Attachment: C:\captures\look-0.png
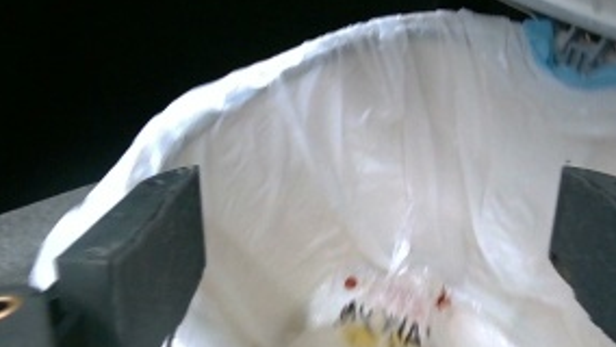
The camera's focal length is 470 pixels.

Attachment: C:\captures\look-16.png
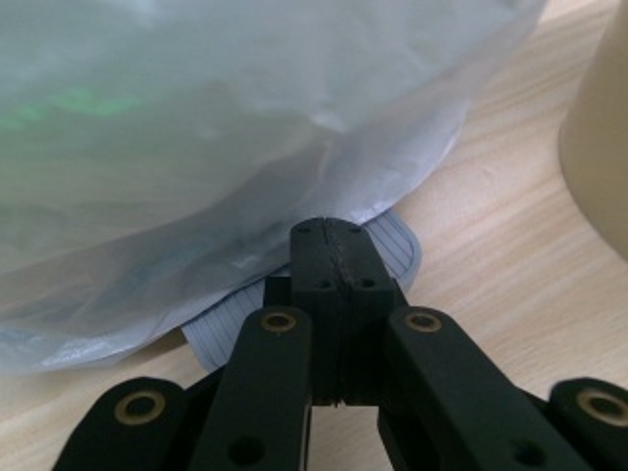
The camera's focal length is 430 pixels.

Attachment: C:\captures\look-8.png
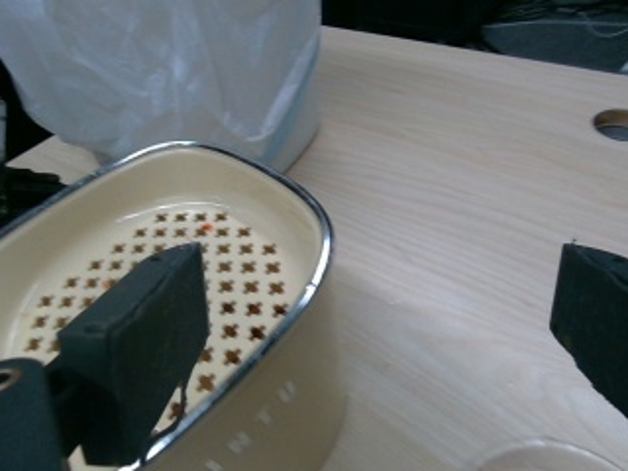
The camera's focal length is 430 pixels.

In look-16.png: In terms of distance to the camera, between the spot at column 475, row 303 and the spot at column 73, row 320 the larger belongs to the spot at column 475, row 303.
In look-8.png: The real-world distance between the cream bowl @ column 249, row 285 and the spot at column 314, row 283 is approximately 5.0 centimeters.
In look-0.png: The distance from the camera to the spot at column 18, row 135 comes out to 106.6 centimeters.
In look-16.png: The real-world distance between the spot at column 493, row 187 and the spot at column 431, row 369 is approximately 12.3 centimeters.
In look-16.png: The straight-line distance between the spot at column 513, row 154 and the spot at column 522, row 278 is 5.6 centimeters.
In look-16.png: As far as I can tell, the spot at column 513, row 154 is 17.3 centimeters from the camera.
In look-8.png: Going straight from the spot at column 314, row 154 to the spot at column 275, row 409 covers 29.0 centimeters.
